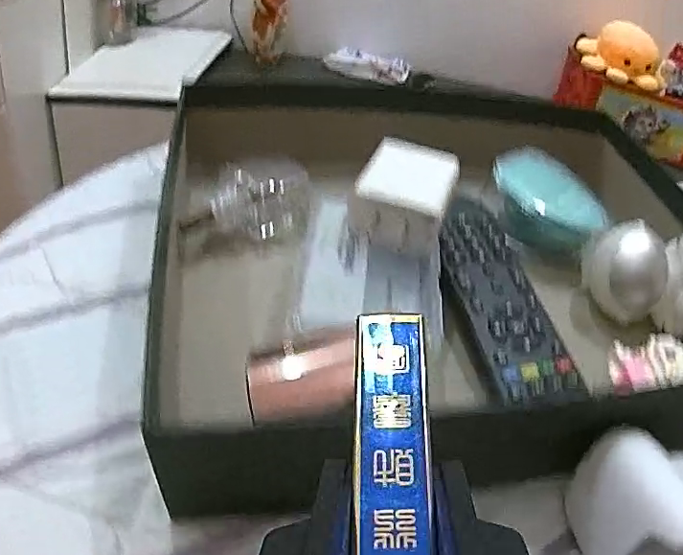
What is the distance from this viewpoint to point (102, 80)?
110.4 cm

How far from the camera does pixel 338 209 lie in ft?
0.886

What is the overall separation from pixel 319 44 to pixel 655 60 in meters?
0.778

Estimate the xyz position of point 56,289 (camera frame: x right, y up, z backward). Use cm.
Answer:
(-13.5, -0.4, -25.7)

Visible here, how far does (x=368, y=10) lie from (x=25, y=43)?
76.5 cm

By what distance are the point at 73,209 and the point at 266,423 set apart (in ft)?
0.706

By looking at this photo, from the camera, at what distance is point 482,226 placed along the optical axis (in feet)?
0.978

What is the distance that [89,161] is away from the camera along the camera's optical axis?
3.838 ft

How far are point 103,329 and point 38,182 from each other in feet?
3.425

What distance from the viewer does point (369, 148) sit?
0.360 metres

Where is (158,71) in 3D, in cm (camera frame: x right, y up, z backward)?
(-38.6, 43.4, -114.6)

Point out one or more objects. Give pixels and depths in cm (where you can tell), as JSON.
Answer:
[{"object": "teal dish", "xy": [549, 200], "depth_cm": 30.5}, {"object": "copper-coloured cylinder", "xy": [300, 373], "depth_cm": 18.3}, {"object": "clear glass bottle", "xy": [257, 200]}, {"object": "white plug adapter", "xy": [405, 186], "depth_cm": 25.1}, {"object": "dark green tray", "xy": [305, 454], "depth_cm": 16.6}, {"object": "dark remote control", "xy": [501, 311], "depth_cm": 25.6}]

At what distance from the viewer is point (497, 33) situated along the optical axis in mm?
1292

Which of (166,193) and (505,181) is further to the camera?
(505,181)

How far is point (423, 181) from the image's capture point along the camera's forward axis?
0.837ft

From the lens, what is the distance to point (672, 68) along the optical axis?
1.228 metres

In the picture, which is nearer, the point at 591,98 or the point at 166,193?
the point at 166,193

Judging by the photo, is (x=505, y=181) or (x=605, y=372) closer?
(x=605, y=372)
